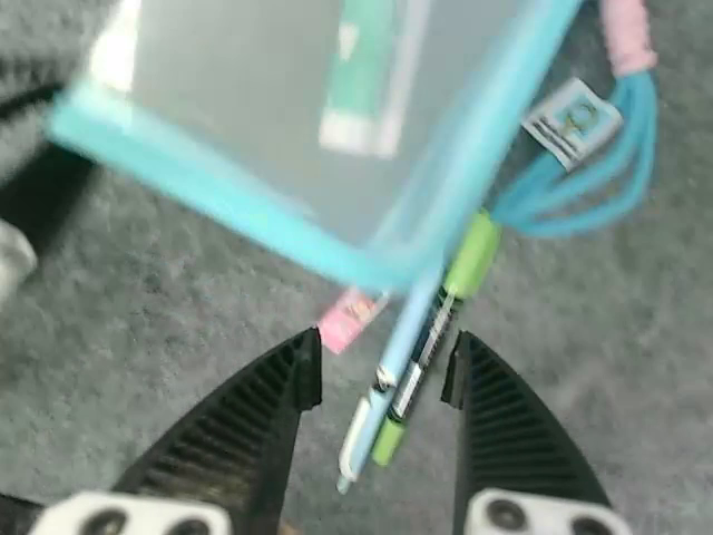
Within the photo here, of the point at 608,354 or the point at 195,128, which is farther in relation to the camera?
the point at 608,354

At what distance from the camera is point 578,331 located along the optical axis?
24.7cm

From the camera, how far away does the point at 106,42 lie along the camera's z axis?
0.682 ft

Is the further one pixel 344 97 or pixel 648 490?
pixel 648 490

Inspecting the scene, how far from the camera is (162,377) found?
0.255 m

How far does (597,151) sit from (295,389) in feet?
0.586

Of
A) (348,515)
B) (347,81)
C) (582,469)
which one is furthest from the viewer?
(348,515)

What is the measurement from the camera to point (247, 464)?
8.7 cm

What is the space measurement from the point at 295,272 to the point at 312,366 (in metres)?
0.120

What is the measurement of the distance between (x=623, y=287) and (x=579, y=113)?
8.5cm

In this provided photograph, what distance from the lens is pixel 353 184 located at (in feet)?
0.730

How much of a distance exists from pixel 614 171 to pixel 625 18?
0.062m

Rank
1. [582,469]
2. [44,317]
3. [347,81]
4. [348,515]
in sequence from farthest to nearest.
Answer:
[348,515]
[44,317]
[347,81]
[582,469]

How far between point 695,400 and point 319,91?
0.242 meters

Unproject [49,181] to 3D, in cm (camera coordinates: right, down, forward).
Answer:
(-13.3, -3.6, 22.4)

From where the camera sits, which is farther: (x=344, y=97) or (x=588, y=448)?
(x=588, y=448)

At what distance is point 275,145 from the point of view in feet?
0.719

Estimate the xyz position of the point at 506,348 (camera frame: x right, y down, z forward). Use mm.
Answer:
(77, 43, 250)

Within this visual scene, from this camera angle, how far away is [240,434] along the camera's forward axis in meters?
0.093

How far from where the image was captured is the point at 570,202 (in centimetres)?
22.9

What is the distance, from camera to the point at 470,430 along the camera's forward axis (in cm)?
9.5

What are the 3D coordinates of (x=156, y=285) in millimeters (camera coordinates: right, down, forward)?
(-92, 11, 240)

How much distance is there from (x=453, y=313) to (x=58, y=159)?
19.2 centimetres
